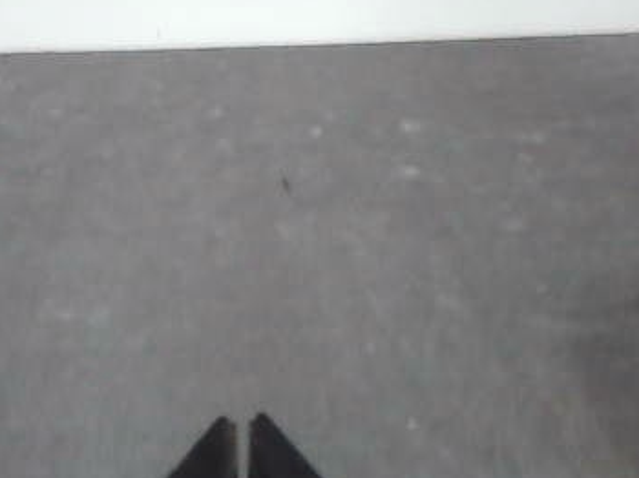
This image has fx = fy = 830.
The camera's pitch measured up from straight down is 60 deg.
